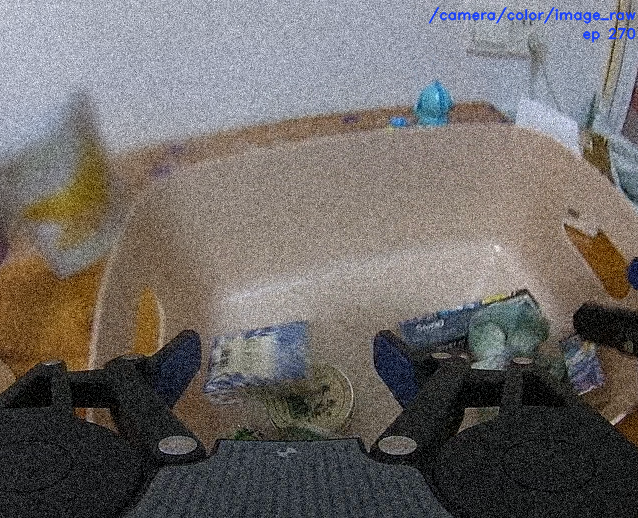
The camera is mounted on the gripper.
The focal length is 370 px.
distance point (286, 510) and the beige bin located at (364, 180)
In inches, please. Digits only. 8.9
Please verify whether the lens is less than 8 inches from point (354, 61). no
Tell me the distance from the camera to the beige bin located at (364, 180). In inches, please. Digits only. 9.8
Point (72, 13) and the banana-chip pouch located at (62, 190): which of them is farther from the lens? point (72, 13)
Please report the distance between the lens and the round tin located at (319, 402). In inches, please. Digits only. 8.1
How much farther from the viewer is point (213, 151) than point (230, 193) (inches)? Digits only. 8.9
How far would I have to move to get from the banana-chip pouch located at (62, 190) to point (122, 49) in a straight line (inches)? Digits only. 9.2
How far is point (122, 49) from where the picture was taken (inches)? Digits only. 14.7
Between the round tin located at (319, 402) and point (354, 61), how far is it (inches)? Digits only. 17.5
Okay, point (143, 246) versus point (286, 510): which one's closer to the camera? point (286, 510)
